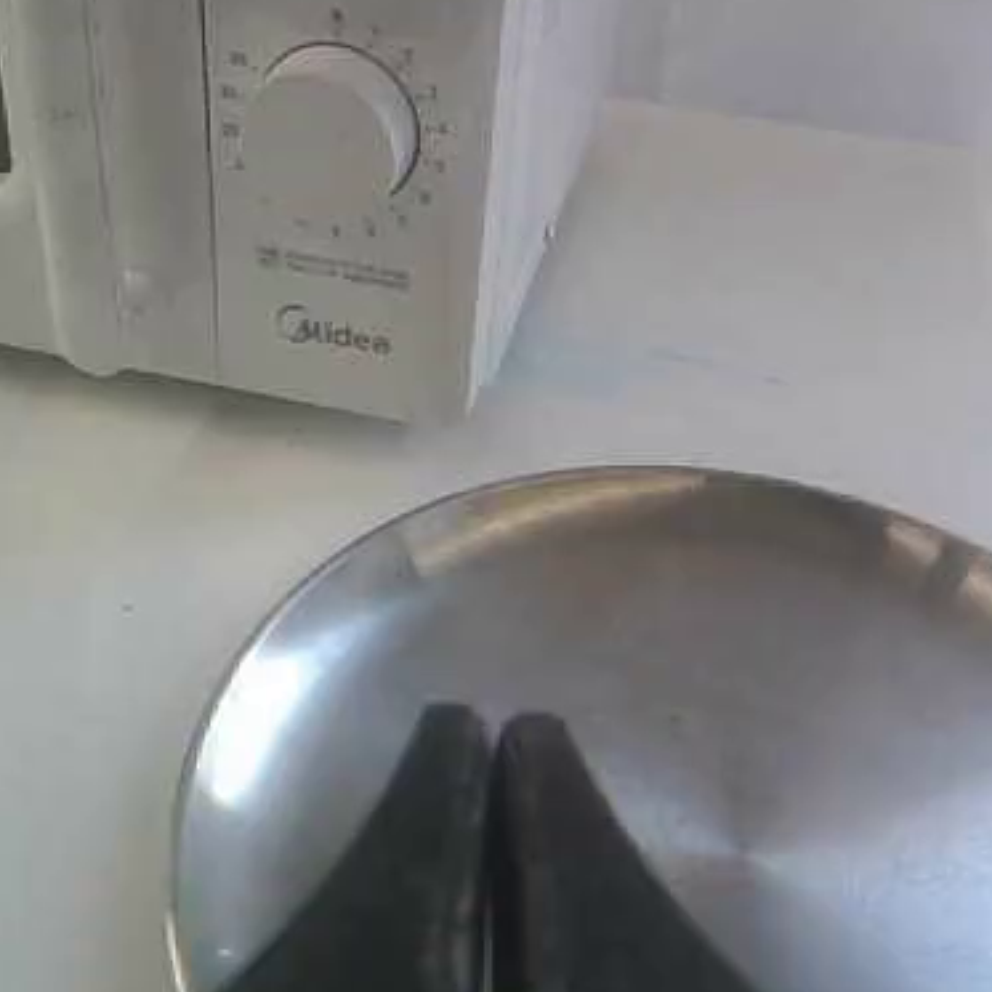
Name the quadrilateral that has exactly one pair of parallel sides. A trapezoid (trapezium in British English)
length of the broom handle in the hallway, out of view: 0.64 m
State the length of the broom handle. The broom handle is 0.64 m long.
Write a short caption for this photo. Gripper above a shiny plate near a microwave
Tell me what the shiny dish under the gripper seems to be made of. It seems to be made of polished metal, perhaps stainless steel.
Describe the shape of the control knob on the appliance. The control knob is round.
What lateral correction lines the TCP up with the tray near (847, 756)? Right 3.6 inches.
